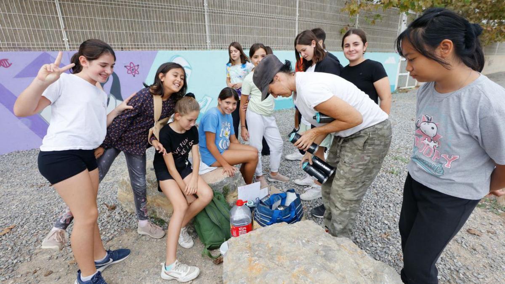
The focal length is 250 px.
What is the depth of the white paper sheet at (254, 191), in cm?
267.2
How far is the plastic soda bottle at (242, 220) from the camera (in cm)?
237.5
